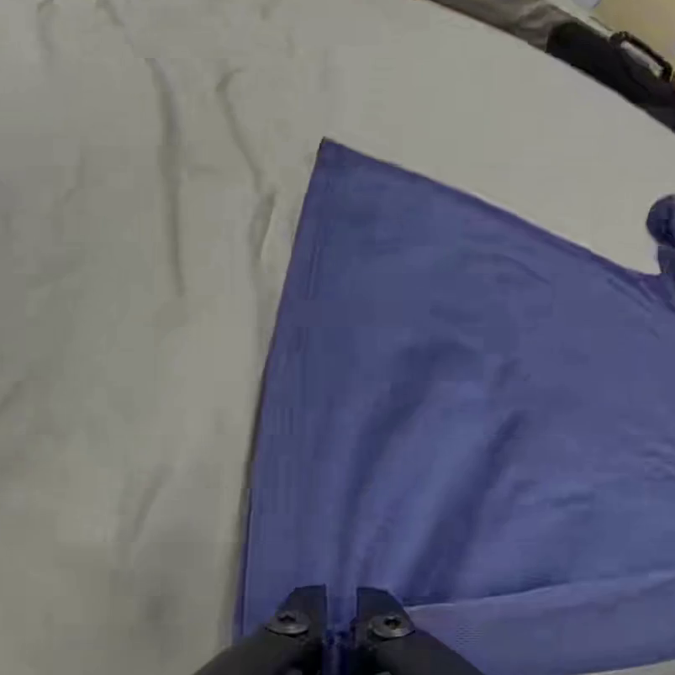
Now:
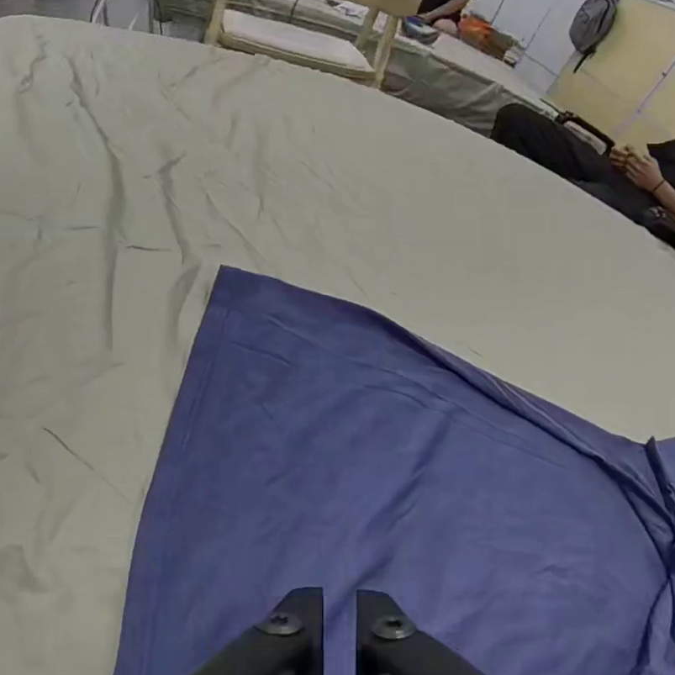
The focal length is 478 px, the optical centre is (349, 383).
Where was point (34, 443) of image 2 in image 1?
[104, 409]
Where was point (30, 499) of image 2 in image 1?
[106, 477]
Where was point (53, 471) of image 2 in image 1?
[129, 440]
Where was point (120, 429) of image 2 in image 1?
[205, 384]
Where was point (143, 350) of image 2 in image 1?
[221, 289]
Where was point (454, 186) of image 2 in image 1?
[525, 104]
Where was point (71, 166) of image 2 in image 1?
[112, 86]
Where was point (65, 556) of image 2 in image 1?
[153, 542]
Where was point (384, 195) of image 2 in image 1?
[458, 112]
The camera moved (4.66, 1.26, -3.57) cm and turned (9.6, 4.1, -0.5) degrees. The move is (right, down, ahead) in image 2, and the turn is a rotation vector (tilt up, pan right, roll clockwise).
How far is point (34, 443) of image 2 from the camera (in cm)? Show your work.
In image 1: (104, 409)
Lens distortion: too large to triangulate
Estimated depth: about 24.6 cm
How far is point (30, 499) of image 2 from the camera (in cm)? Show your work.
In image 1: (106, 477)
Lens distortion: too large to triangulate
Estimated depth: about 22.6 cm
